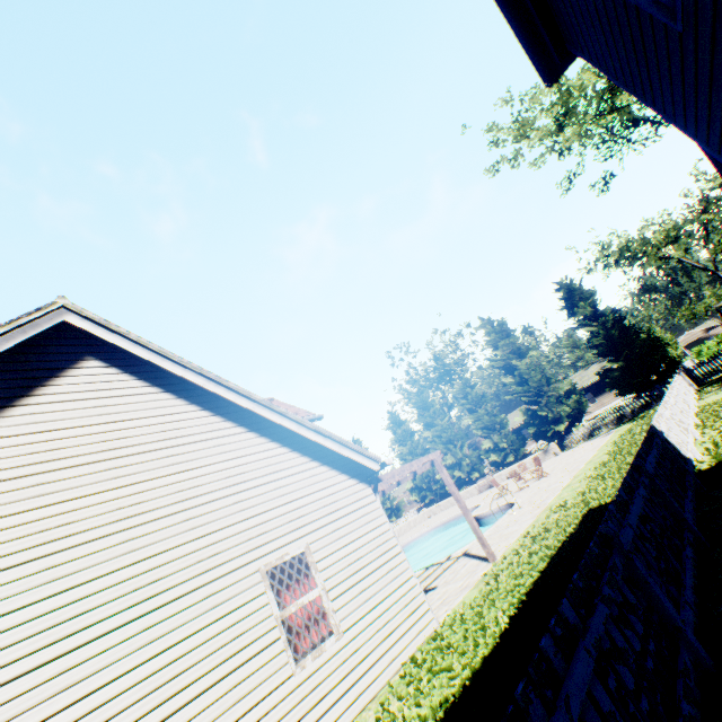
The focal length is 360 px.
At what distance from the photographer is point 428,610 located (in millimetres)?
7367

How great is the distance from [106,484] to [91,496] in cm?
24

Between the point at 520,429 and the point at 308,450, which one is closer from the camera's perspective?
the point at 308,450

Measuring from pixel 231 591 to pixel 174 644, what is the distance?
92 cm

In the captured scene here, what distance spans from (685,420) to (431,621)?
9905mm

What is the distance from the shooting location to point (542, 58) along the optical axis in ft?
17.4

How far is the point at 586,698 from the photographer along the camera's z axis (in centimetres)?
214

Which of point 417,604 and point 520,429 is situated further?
point 520,429

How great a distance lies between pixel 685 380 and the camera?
68.6ft

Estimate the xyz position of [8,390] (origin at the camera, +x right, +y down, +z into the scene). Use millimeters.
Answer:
(-5253, 445, 5379)

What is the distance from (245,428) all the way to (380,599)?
423cm

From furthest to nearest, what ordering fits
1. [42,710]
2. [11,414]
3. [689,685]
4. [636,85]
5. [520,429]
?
1. [520,429]
2. [11,414]
3. [636,85]
4. [42,710]
5. [689,685]

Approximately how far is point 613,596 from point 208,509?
5586 mm

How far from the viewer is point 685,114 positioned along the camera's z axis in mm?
4125

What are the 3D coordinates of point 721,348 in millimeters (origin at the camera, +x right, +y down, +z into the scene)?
(40094, -1443, 40156)

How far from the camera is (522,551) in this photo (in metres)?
8.88

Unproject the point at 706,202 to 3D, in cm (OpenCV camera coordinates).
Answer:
(3637, -1667, 3797)

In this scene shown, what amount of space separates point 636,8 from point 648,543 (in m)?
5.33

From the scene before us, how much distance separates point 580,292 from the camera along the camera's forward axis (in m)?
30.2

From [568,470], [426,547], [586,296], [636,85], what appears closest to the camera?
[636,85]

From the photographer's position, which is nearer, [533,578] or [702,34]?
[702,34]

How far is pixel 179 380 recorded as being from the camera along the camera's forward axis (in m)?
7.13

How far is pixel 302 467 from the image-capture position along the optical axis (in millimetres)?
7625
